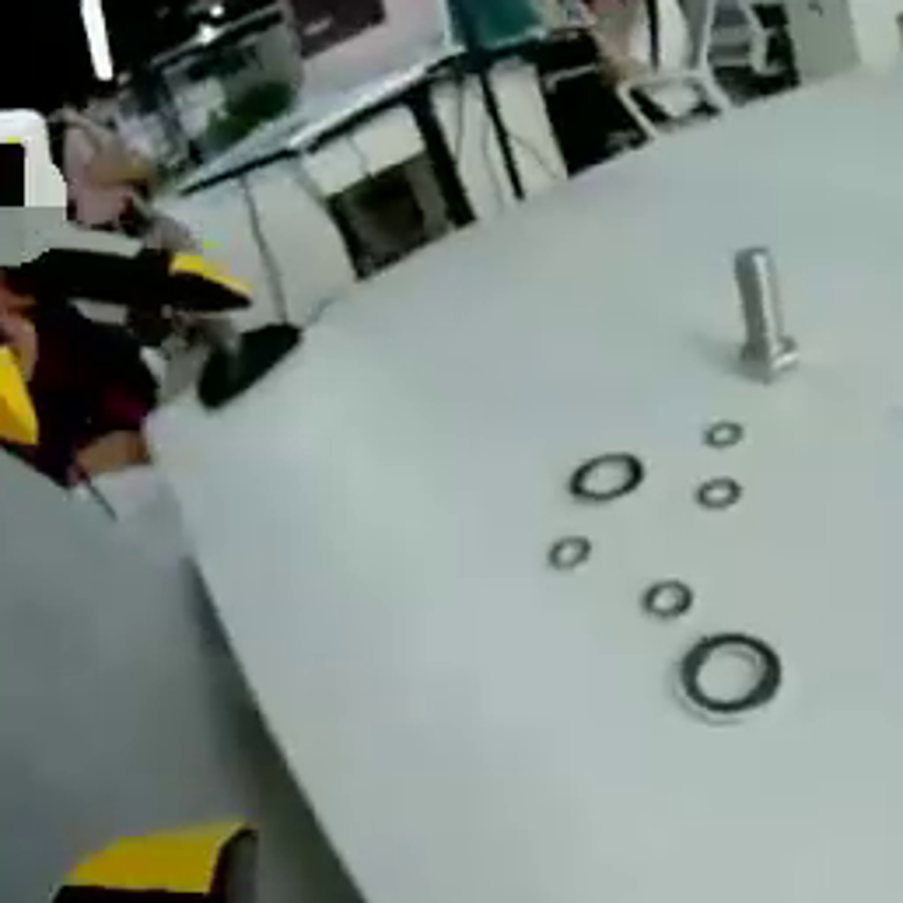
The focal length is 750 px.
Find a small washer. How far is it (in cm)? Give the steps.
Position in the image: (705, 649)
Endpoints: (680, 677), (782, 677)
Span in pixels = 782 - 680 = 102 px
Physical span ≈ 3.5 cm
Distance = focal length * physical span / span in pixels = 750 * 3.5 / 102 = 25.7 cm
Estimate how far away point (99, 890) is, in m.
0.064
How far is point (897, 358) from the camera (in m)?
0.346
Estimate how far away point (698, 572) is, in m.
0.285
